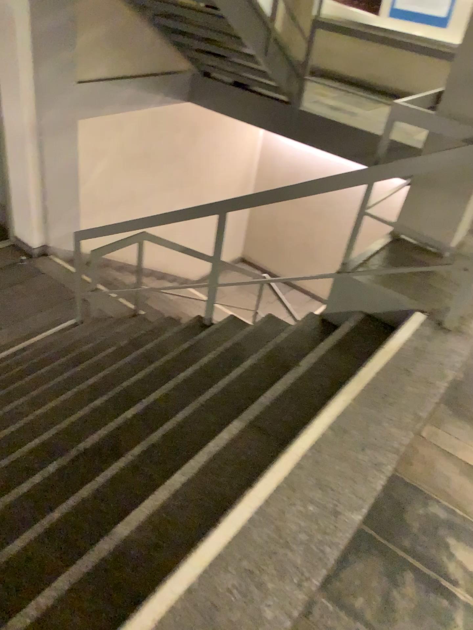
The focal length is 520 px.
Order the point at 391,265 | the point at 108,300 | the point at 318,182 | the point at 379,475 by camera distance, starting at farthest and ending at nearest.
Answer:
1. the point at 108,300
2. the point at 391,265
3. the point at 318,182
4. the point at 379,475

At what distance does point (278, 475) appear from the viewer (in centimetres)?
177

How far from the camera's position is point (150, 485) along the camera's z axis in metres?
1.96

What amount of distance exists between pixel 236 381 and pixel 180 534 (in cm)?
99

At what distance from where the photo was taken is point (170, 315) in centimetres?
413

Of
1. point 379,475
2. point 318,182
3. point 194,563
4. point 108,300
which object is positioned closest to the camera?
point 194,563

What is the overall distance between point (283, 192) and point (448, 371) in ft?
4.30

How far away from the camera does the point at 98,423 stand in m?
2.56

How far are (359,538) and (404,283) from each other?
174cm

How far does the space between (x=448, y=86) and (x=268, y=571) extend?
2.72m

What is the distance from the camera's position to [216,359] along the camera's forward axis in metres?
2.95

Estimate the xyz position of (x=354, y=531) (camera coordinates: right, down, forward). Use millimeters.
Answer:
(365, 685, 1595)

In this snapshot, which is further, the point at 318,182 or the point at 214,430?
the point at 318,182

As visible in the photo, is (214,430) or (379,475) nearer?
(379,475)

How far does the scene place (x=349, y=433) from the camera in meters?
1.94

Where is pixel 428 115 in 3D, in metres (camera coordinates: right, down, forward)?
(0.93, -0.93, 2.51)

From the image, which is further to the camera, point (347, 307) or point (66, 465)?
point (347, 307)

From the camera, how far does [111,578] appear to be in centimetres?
154

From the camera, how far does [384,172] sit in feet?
8.23

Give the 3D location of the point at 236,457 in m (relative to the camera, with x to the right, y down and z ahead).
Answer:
(0.00, 0.56, 1.96)

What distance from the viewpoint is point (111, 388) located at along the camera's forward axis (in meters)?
2.91

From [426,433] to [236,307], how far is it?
202 cm

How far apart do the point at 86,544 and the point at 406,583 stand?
1021 millimetres
